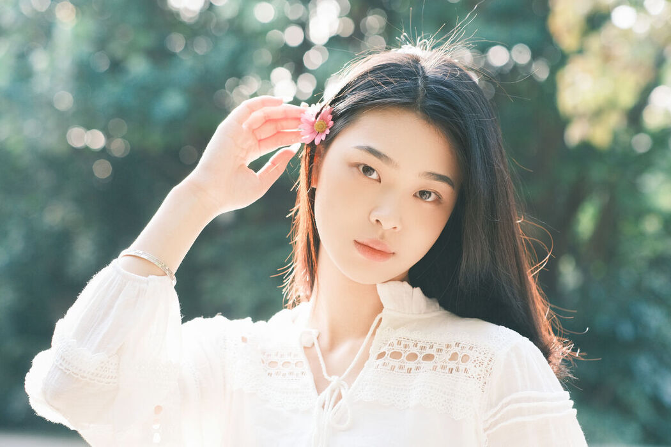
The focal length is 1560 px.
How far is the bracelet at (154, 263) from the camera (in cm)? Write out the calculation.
Edge pixels: (121, 252), (176, 280)
Real size ≈ 5.8 cm
Apparent size = √((176 - 121)² + (280 - 252)²) = 62 px
Distance from the camera = focal length × real size / apparent size = 1560 × 5.8 / 62 = 145.9 cm
